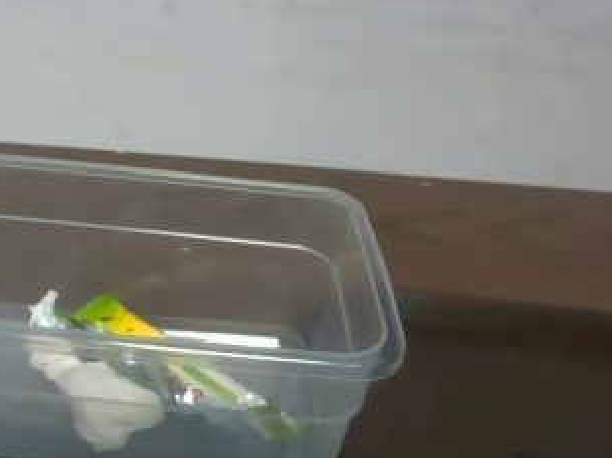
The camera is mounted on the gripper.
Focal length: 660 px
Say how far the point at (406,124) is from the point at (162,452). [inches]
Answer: Around 16.9 inches.
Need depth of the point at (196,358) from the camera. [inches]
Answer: Close to 8.5 inches.
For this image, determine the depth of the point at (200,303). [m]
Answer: 0.361 metres, roughly.
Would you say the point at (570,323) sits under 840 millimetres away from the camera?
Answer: Yes
